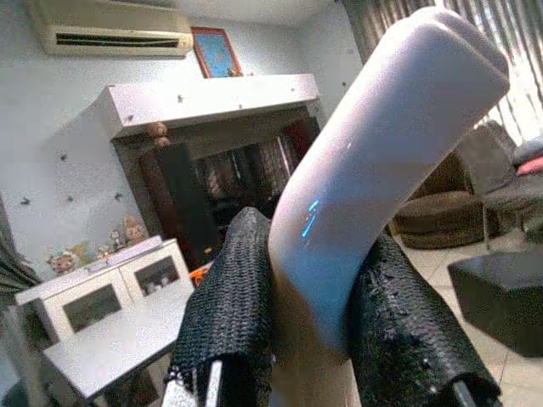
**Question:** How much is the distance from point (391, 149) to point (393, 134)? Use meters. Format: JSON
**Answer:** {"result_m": 0.003}

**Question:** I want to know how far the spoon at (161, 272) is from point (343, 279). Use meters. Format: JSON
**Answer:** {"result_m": null}

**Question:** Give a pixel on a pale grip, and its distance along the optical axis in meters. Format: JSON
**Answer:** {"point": [383, 161], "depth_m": 0.065}

